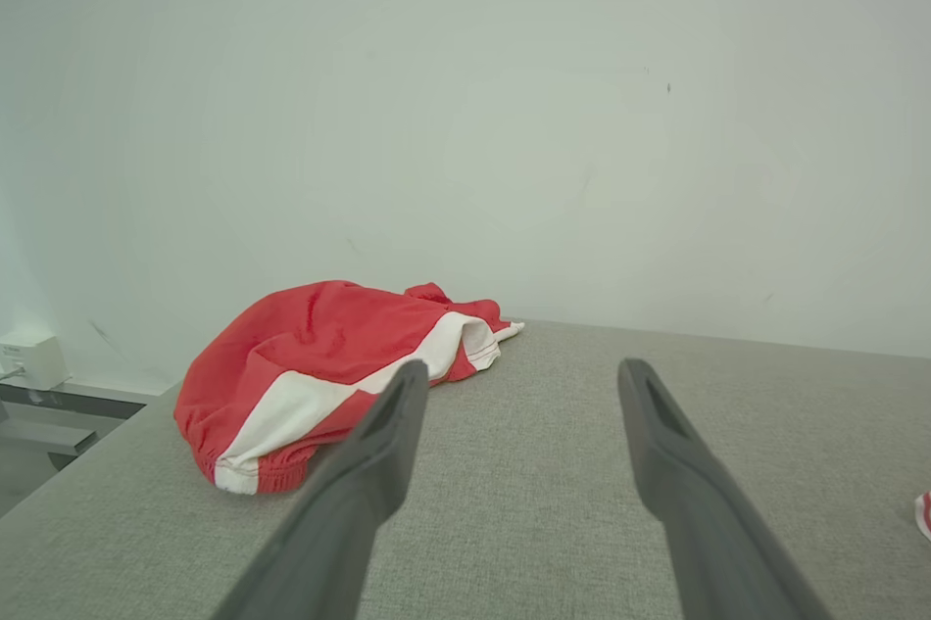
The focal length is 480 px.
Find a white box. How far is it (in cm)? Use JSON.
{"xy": [31, 355], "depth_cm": 77.2}
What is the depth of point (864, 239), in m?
0.600
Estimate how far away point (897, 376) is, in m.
0.426
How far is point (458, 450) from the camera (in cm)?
29.8
